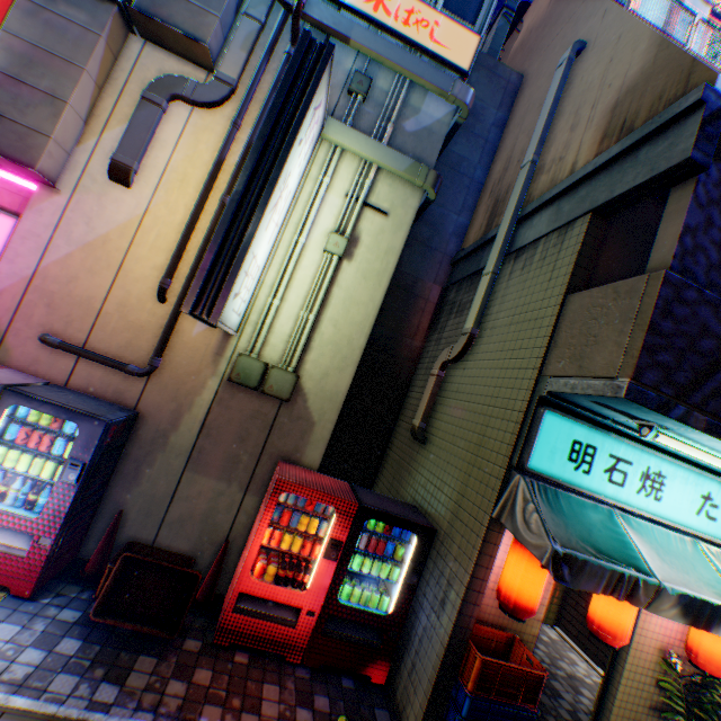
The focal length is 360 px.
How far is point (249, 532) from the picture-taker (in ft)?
17.4

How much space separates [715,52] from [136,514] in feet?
64.6

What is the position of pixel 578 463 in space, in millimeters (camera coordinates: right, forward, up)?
(2523, 4172, -1193)

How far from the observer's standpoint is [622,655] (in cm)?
518

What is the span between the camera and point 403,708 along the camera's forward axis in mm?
4258

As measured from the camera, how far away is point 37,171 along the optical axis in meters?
4.51

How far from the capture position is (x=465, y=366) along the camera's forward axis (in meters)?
6.11

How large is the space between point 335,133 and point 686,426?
18.6ft

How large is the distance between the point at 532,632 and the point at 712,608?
2.09 meters

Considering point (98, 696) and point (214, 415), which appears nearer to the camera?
point (98, 696)

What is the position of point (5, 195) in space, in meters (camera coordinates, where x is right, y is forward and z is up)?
(-5.22, 5.29, 2.42)

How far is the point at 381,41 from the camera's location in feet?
17.9

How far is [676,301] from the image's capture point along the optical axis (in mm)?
3246

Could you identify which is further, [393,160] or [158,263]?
[393,160]

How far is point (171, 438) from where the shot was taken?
16.9 ft

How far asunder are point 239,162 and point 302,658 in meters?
6.78

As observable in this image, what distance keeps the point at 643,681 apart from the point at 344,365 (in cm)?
626

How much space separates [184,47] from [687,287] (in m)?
6.81

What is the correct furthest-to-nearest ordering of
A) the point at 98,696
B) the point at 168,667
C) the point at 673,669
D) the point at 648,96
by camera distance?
the point at 673,669, the point at 648,96, the point at 168,667, the point at 98,696

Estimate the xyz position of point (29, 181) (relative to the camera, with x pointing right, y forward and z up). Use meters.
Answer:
(-4.91, 5.36, 2.65)

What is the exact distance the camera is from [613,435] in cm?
425

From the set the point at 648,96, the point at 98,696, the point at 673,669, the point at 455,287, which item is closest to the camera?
the point at 98,696
